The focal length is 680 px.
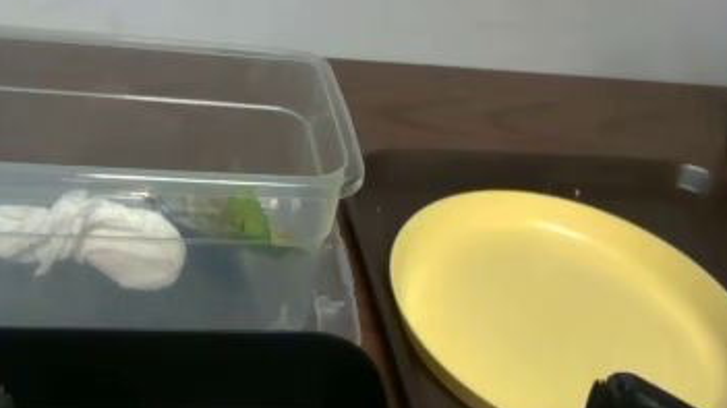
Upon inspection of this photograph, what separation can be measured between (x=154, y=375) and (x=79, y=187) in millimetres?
82

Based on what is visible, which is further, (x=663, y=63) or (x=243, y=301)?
(x=663, y=63)

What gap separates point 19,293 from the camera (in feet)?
0.853

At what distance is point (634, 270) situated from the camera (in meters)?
0.408

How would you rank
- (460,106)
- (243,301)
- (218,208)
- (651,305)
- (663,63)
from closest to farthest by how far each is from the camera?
(218,208) → (243,301) → (651,305) → (460,106) → (663,63)

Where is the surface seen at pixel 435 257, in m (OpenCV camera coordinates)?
(0.039, 0.030, 0.383)

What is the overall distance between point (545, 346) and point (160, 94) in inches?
9.38

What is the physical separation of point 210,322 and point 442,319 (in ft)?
0.397

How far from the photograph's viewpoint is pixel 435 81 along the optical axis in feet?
1.996

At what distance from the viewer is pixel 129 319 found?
27.9 centimetres

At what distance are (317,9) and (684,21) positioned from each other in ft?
1.165

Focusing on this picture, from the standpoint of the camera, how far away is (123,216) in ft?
0.815

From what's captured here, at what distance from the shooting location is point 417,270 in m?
0.369

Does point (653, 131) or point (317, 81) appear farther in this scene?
point (653, 131)

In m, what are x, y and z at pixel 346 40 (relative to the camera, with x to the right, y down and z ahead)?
(-0.016, -0.149, 0.608)

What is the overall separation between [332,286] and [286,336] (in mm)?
86

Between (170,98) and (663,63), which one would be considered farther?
(663,63)

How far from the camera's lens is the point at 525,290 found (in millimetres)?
381

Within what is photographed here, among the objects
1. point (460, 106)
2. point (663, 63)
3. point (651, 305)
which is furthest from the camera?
point (663, 63)

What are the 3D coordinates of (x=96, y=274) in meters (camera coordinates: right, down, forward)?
(-0.107, 0.028, 0.262)

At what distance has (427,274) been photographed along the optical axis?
0.371 m

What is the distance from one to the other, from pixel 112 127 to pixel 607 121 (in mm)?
426

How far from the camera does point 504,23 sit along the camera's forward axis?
2.067 feet
